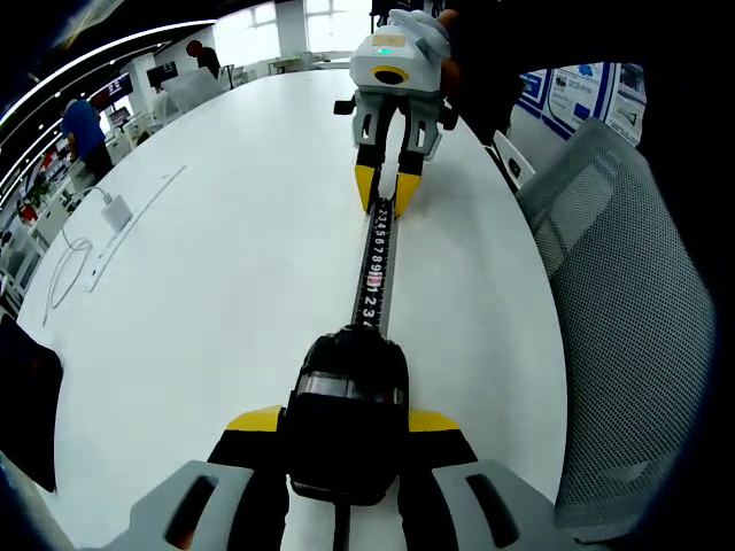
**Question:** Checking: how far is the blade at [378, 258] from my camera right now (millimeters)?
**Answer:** 211 mm

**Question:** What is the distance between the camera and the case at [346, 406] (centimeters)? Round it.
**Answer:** 8 cm

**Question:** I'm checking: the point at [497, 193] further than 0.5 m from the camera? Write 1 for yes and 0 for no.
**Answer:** 0

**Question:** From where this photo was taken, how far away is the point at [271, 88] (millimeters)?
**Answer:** 764 mm

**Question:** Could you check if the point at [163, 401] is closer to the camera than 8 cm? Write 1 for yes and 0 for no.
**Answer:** 0

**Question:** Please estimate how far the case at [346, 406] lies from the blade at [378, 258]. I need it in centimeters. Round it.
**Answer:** 15 cm

